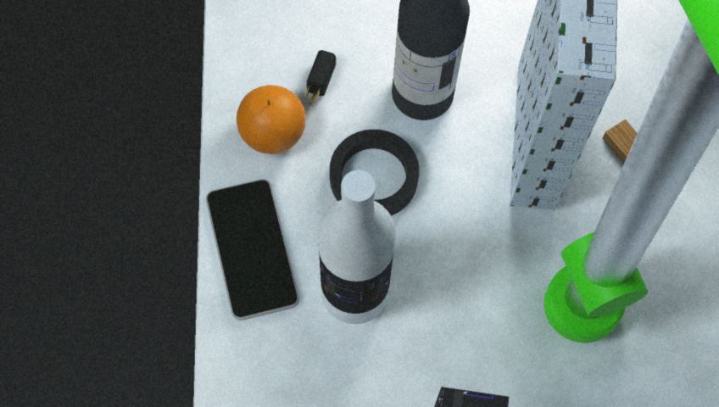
**So which is further, the phone seen at (252, 249) or the surface at (65, 158)? Use a full sentence.**
Of the phone seen at (252, 249) and the surface at (65, 158), the more distant from the viewpoint is the surface at (65, 158).

**So which is further, the box seen at (560, 94) or the surface at (535, 190)? Use a full sentence.**
Of the box seen at (560, 94) and the surface at (535, 190), the more distant from the viewpoint is the surface at (535, 190).

**So which is further, the surface at (197, 104) or the plug seen at (320, 75)? Use a full sentence.**
Of the surface at (197, 104) and the plug seen at (320, 75), the more distant from the viewpoint is the surface at (197, 104).

**So which is further, the surface at (624, 152) or the surface at (1, 242)? Use a full sentence.**
Of the surface at (624, 152) and the surface at (1, 242), the more distant from the viewpoint is the surface at (1, 242).

